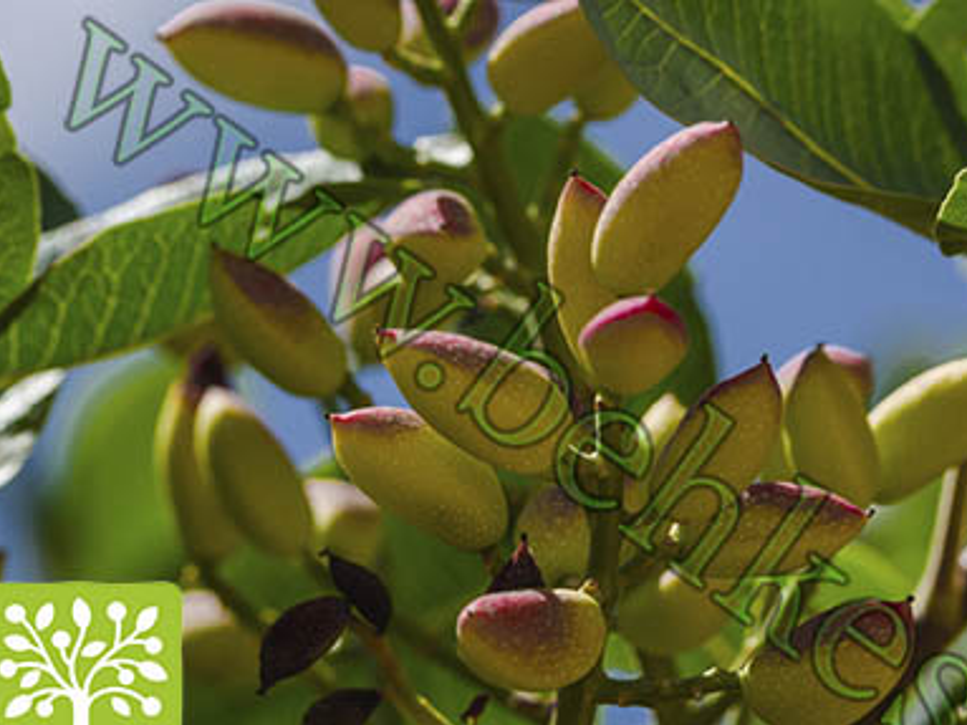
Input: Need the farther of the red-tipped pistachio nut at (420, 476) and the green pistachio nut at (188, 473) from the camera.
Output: green pistachio nut
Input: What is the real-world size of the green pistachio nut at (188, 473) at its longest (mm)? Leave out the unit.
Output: 24
